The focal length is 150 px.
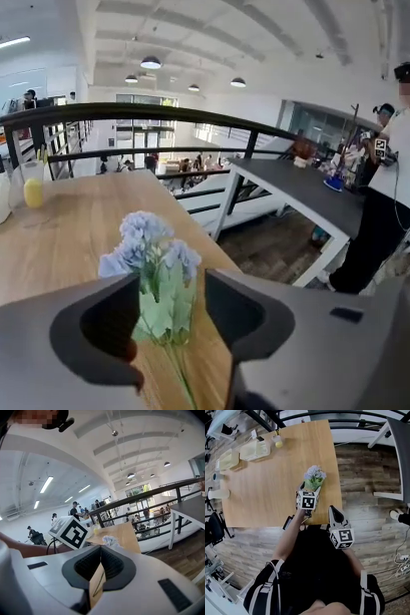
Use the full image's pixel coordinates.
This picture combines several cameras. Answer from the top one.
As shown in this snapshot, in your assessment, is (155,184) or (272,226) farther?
(272,226)

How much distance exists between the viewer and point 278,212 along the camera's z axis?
6.797ft

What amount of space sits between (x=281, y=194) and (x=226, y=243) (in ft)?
2.69

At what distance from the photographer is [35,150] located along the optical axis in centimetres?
39.6

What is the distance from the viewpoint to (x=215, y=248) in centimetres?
32.9

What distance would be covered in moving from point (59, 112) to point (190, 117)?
0.66m

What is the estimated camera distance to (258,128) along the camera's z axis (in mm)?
1112

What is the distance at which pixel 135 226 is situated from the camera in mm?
152

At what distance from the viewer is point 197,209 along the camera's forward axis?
1.30 metres

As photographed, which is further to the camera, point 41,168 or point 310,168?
point 310,168

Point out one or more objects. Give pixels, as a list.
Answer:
- flowers [150, 252]

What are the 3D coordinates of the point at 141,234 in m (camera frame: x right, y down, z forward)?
(-0.068, 0.034, 0.154)

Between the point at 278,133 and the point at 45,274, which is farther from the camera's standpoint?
the point at 278,133

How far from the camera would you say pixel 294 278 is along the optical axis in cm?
125.9

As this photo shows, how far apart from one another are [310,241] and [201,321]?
6.807ft

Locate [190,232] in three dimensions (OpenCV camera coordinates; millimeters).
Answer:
(-32, 64, 352)

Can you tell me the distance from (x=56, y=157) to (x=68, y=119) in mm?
198

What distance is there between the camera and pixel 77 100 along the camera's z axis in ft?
9.48
